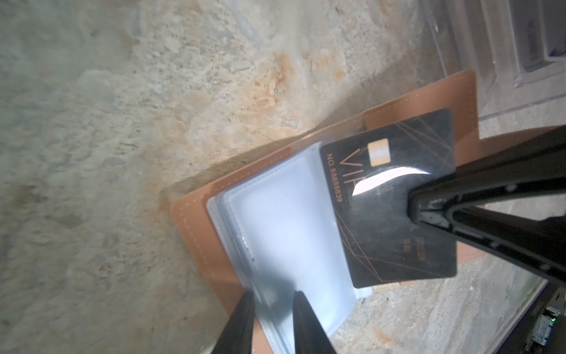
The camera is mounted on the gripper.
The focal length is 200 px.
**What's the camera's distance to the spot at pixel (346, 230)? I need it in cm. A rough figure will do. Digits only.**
11

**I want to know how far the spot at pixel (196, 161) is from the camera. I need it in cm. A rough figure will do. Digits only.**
8

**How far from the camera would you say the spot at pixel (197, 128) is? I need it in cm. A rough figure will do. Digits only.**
8

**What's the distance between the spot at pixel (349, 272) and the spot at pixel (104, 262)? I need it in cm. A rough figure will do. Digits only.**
12

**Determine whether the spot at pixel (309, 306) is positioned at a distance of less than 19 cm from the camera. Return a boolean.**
true

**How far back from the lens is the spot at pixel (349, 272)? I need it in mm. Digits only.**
123

